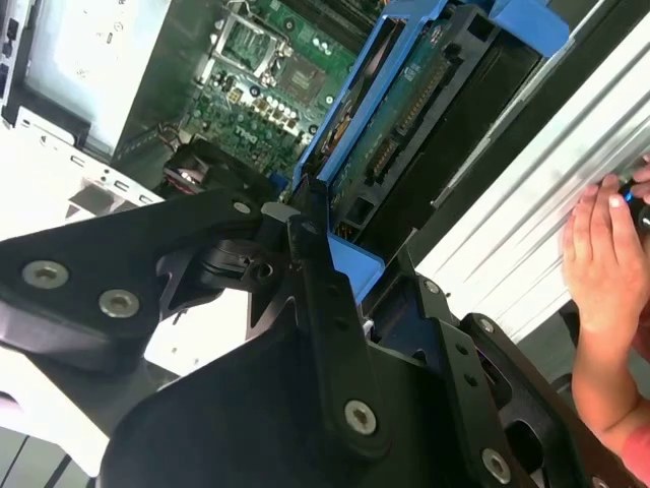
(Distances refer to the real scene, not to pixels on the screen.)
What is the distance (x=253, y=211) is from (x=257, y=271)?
0.02 meters

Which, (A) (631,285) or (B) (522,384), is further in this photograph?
(A) (631,285)

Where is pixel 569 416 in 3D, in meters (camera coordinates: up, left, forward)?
(-0.042, -0.059, 0.096)

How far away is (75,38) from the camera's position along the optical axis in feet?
0.94

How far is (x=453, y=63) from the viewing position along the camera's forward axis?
0.359ft

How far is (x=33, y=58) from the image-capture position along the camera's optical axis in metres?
0.29

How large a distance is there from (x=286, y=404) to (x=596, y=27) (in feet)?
0.97

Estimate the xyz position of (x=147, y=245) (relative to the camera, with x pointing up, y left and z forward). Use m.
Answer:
(-0.001, 0.037, 0.084)

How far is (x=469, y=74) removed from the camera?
110mm

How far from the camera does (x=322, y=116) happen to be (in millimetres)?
439

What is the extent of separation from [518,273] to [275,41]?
414 millimetres

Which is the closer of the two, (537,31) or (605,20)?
(537,31)

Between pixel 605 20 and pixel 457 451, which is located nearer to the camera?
pixel 457 451

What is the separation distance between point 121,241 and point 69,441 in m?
0.04

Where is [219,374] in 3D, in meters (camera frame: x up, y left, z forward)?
(-0.023, 0.018, 0.070)

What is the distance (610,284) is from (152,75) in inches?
20.74

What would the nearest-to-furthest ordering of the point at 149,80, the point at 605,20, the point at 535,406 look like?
the point at 535,406
the point at 605,20
the point at 149,80

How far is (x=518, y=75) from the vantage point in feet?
0.35

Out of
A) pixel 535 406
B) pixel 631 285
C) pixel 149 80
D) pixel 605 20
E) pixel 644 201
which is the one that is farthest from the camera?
pixel 631 285

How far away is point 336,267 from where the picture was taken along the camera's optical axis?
5.05 inches

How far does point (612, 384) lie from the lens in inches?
22.39

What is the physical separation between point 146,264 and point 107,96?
11.20 inches

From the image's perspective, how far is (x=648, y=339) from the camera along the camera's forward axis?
0.68 m
